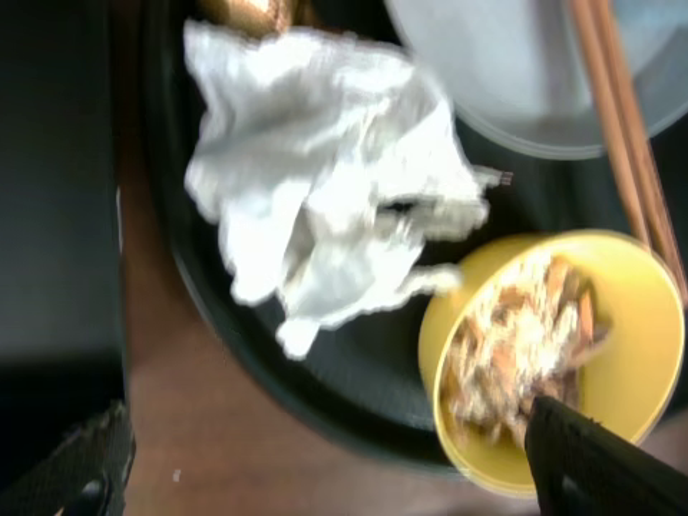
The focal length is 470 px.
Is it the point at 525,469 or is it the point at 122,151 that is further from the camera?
the point at 525,469

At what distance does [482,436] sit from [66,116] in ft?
0.74

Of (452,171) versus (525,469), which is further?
(525,469)

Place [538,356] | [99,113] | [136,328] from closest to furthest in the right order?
[99,113]
[136,328]
[538,356]

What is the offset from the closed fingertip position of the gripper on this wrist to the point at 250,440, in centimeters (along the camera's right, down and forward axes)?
(-4.3, 5.7, 13.4)

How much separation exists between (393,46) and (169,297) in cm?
14.3

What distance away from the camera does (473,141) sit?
0.21m

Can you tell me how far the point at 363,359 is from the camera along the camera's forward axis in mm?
226

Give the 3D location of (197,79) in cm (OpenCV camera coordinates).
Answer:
(-5.6, -6.8, 17.6)

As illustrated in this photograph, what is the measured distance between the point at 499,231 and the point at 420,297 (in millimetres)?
51

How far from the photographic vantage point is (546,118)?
216 mm

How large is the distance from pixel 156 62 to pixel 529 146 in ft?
0.50

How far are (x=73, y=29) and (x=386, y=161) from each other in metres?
0.12

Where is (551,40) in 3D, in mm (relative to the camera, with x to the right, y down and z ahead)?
(93, -98, 210)

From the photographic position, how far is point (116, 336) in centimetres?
19.6

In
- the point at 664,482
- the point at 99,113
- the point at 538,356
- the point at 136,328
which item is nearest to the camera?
the point at 664,482

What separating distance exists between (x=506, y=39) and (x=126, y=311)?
20.3 centimetres

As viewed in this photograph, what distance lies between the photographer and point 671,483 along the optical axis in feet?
0.20

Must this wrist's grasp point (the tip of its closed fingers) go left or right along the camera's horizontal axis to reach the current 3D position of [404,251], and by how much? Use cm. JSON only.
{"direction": "right", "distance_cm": 2.5}

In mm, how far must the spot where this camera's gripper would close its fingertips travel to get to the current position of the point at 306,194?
77

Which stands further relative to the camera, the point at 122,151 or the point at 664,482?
the point at 122,151

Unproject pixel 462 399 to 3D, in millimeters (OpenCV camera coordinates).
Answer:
(56, 66, 220)

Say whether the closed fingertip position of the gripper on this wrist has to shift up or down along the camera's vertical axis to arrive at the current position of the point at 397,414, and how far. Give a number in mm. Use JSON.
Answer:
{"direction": "down", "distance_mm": 46}

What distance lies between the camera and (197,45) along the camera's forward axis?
0.520ft

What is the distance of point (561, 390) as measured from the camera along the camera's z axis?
22.8 centimetres

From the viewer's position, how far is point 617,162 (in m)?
0.20

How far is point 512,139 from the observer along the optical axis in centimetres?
19.9
